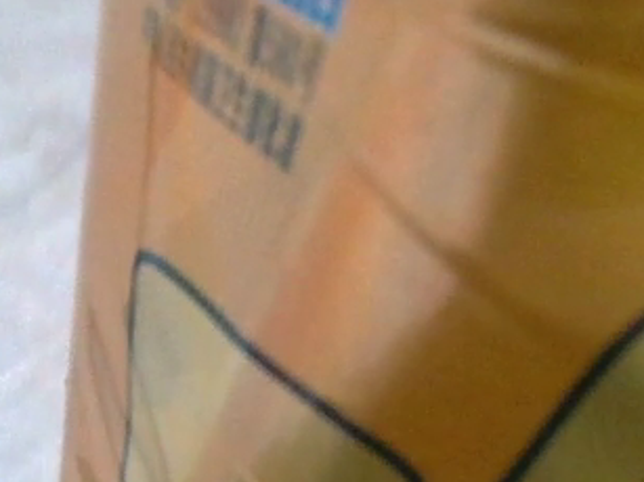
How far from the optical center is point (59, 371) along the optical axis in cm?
35.4

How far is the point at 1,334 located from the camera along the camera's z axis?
36.1 centimetres

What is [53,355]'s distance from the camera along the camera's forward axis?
356mm

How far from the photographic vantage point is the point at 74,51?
0.391 m

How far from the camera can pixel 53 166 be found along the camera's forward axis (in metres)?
0.378
